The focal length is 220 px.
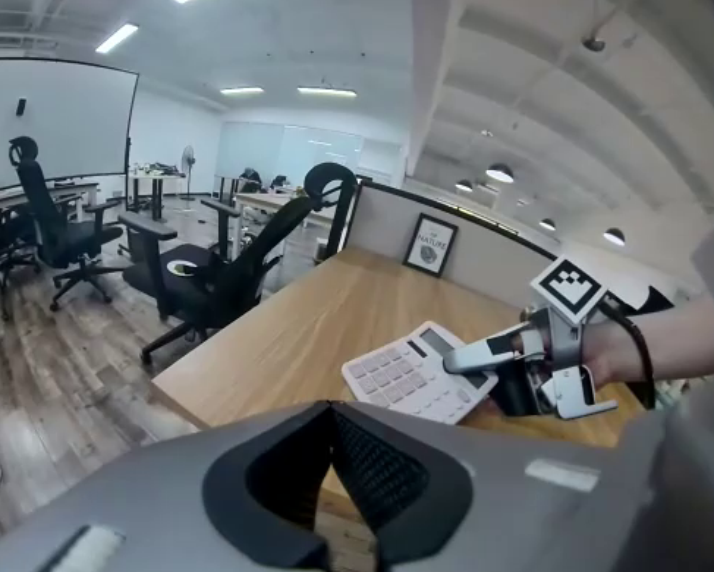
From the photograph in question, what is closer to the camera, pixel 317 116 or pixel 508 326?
pixel 508 326

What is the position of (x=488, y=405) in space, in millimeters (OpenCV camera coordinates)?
(180, 157, 253)

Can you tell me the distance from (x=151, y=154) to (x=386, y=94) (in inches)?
220.79

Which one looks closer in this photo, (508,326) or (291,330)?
(291,330)

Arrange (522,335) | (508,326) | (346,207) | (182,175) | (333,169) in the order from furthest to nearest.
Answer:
1. (182,175)
2. (346,207)
3. (333,169)
4. (508,326)
5. (522,335)

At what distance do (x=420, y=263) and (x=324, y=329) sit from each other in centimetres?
59.2

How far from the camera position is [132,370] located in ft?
2.57

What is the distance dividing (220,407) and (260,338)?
4.27 inches

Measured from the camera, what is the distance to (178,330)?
0.94 metres

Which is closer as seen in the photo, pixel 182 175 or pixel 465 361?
pixel 465 361

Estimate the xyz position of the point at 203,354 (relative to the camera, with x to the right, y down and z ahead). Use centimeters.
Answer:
(-16.9, 7.5, 20.3)

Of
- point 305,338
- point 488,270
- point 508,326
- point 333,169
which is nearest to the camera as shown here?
point 305,338

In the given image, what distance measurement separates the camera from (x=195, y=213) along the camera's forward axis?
362.1 centimetres

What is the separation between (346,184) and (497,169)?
422.1cm

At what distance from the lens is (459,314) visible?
548mm

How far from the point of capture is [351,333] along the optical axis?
336 millimetres

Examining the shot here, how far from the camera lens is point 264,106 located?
449.6cm

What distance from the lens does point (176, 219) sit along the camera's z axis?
3.04 meters

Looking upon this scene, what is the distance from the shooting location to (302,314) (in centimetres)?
33.9

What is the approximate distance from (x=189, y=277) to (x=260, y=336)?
0.87m

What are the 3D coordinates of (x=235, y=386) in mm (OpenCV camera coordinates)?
(-120, 100, 186)

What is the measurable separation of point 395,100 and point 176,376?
612.2 centimetres

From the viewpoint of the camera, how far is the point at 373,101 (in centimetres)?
438.4
